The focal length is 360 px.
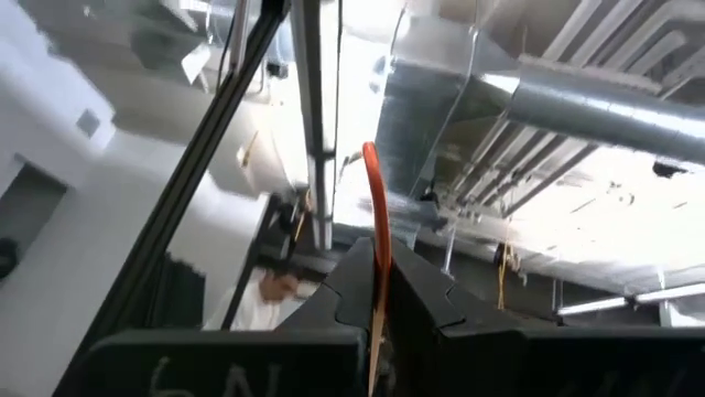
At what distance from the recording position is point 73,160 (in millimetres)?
3390

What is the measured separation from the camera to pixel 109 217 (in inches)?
137.83

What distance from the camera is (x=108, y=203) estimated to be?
11.634 ft

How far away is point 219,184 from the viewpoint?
3.78 metres

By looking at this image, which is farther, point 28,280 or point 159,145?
point 159,145

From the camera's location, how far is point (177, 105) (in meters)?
3.19

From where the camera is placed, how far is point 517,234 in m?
3.79

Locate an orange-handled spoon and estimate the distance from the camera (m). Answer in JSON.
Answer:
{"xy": [381, 227], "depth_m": 0.091}

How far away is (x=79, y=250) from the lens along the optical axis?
3.34 metres

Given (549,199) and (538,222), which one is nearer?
(549,199)

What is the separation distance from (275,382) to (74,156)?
429.7cm

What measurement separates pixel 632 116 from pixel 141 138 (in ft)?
14.15

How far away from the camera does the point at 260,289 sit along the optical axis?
3333mm

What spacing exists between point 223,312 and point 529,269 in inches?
139.31

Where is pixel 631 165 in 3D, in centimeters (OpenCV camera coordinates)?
(201.7, -21.1, 254.1)

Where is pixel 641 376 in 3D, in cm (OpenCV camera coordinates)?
(3.0, 1.8, 3.6)

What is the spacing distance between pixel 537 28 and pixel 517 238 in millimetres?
2464
